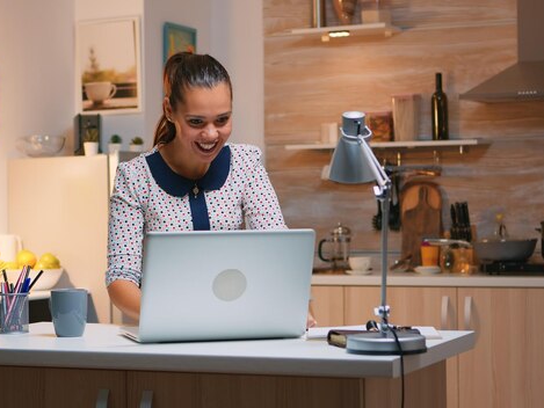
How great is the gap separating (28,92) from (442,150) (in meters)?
2.08

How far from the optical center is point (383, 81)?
5.59 meters

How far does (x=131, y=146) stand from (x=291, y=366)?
336cm

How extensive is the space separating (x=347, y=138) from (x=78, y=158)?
10.2 feet

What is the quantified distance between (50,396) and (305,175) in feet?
11.5

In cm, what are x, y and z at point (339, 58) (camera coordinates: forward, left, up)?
(569, -35, 75)

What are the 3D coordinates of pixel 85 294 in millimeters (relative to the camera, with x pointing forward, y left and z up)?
(2568, 437, -213)

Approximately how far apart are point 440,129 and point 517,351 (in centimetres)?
118

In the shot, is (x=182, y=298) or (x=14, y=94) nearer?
(x=182, y=298)

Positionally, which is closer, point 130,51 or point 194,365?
point 194,365

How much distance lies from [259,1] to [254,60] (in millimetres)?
320

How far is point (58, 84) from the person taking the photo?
563cm

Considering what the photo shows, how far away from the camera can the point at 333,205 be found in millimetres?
5693

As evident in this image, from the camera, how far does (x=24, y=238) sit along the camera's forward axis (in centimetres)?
530

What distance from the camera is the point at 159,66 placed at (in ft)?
18.4

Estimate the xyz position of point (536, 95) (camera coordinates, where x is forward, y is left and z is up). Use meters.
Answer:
(5.13, -1.23, 0.50)

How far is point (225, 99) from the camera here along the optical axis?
9.17 ft

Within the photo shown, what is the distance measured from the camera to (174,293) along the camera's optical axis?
2.27 metres

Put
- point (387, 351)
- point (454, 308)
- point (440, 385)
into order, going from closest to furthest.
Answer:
point (387, 351)
point (440, 385)
point (454, 308)

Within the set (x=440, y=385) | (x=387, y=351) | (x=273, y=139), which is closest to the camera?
(x=387, y=351)

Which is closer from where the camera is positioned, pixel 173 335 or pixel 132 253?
pixel 173 335

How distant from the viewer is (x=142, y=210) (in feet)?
9.60

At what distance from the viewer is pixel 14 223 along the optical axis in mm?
5307
